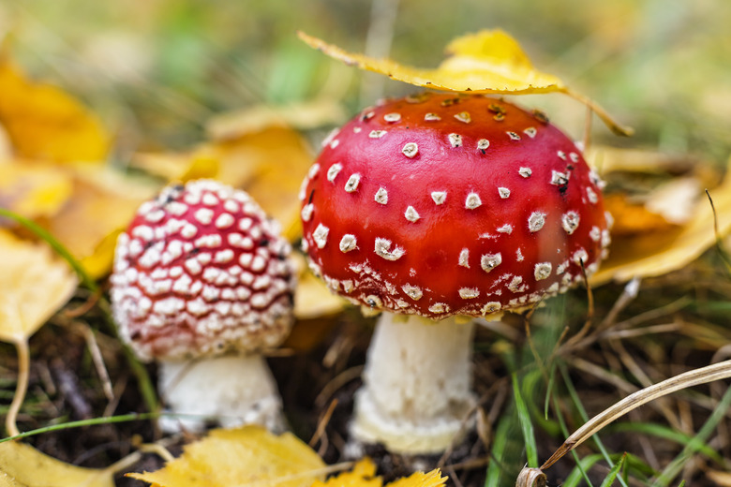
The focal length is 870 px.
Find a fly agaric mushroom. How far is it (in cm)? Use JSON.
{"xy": [443, 243], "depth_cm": 17.8}
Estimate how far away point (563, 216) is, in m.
0.182
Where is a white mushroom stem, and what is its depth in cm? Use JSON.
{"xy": [415, 384], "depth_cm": 22.0}
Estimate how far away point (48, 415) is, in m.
0.223
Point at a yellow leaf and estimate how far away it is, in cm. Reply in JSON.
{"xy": [472, 68], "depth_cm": 19.8}
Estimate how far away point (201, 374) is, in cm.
22.6
